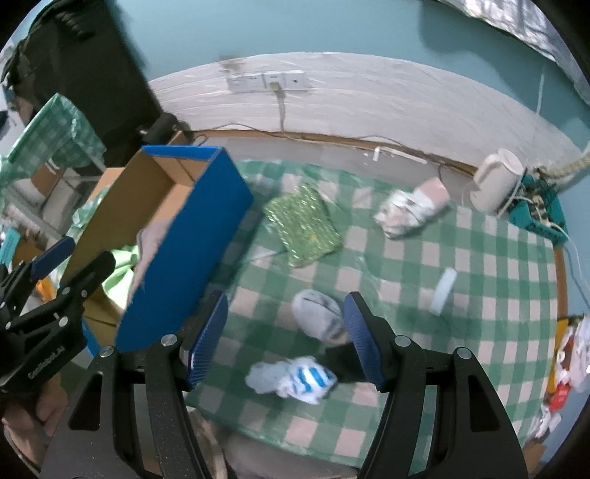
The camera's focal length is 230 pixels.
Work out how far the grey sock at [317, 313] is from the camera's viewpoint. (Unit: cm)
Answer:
Roughly 22.8 centimeters.
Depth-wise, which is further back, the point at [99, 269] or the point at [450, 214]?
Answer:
The point at [450, 214] is further away.
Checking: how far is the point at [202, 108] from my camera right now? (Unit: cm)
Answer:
Around 93.6 centimeters.
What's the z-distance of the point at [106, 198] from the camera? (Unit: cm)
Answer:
Close to 30.6 centimeters.
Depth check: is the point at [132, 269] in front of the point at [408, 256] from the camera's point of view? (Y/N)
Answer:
N
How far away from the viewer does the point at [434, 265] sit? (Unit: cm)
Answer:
It's 27.4 centimeters away.
